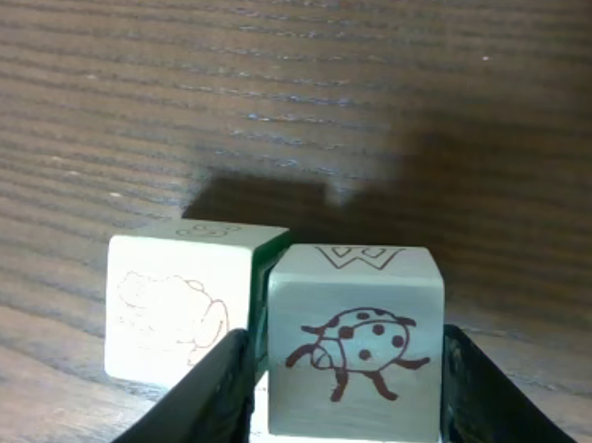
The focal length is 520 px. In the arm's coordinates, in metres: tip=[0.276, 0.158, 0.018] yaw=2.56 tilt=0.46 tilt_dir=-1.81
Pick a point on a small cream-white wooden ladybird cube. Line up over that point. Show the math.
Small cream-white wooden ladybird cube: at (353, 333)
Spot straight below the gripper: (334, 372)
Error right in the image ≈ 0.005 m
Error up in the image ≈ 0.009 m
Image right, in the arm's axes = (cos(yaw), sin(yaw)) = (cos(2.56), sin(2.56)) = (-0.836, 0.549)
Image up, in the arm's axes = (-sin(yaw), cos(yaw)) = (-0.549, -0.836)
Move = error right * image right + error up * image up = 0.005 * (-0.836, 0.549) + 0.009 * (-0.549, -0.836) = (-0.009, -0.005) m
Target = tip + move = (0.276, 0.158) + (-0.009, -0.005) = (0.267, 0.153) m
Length of the move = sqrt((-0.009)^2 + (-0.005)^2) = 0.010 m
Lined up already (within 0.02 m)? 0.010 < 0.02, so yes
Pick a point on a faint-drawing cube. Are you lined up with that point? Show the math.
Faint-drawing cube: at (178, 304)
Spot straight below the gripper: (334, 372)
Error right in the image ≈ -0.030 m
Error up in the image ≈ 0.011 m
Image right, in the arm's axes = (cos(yaw), sin(yaw)) = (cos(2.56), sin(2.56)) = (-0.836, 0.549)
Image up, in the arm's axes = (-sin(yaw), cos(yaw)) = (-0.549, -0.836)
Move = error right * image right + error up * image up = -0.030 * (-0.836, 0.549) + 0.011 * (-0.549, -0.836) = (0.019, -0.026) m
Target = tip + move = (0.276, 0.158) + (0.019, -0.026) = (0.295, 0.132) m
Length of the move = sqrt(0.019^2 + (-0.026)^2) = 0.032 m
Lined up (within 0.02 m)? 0.032 >= 0.02, so no
